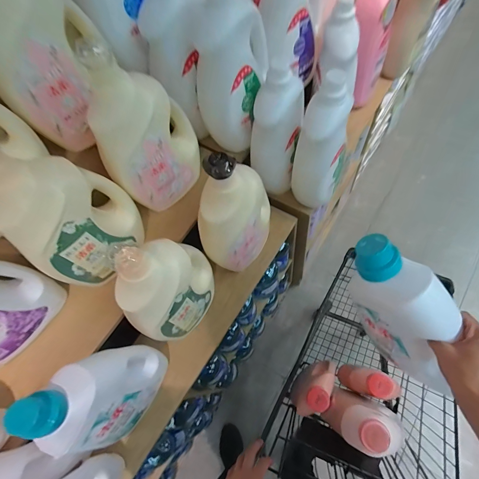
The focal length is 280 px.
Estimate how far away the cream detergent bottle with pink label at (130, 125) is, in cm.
62.4
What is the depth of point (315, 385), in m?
0.815
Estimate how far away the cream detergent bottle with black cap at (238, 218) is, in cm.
68.1
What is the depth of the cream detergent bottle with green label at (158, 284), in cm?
62.8
